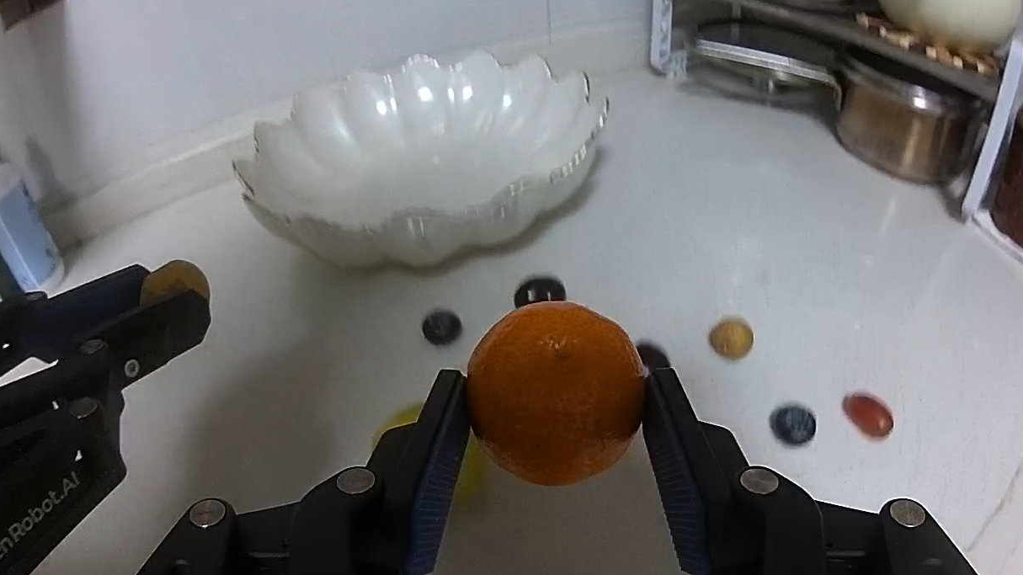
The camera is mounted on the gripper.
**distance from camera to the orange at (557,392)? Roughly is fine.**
11 centimeters

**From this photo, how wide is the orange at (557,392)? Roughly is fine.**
4 centimeters

